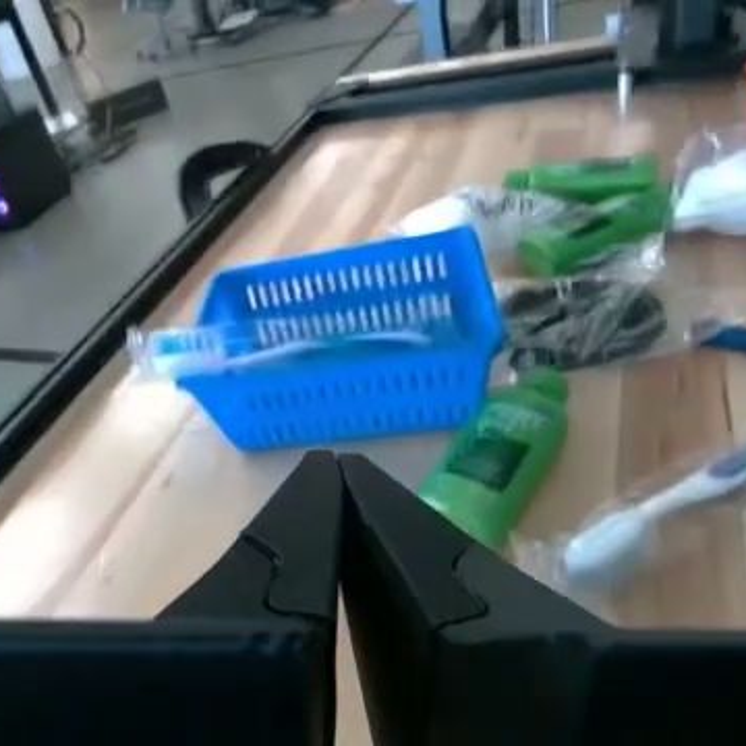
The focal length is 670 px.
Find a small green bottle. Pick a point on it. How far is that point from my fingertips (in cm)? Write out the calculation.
Where the fingertips would meet: pixel (335, 496), depth: about 11.0 cm
Small green bottle: pixel (498, 463), depth: about 27.8 cm
Forward = object depth - fingertip depth = 27.8 - 11.0 = 16.8 cm
Right of the fingertips: about 8.3 cm
Down from the fingertips: about 1.6 cm
Distance = sqrt(forward^2 + right^2 + down^2) = sqrt(16.8^2 + 8.3^2 + 1.6^2) = 18.8 cm
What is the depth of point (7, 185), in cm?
330.5
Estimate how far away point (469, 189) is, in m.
0.465
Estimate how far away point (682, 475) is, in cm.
27.3
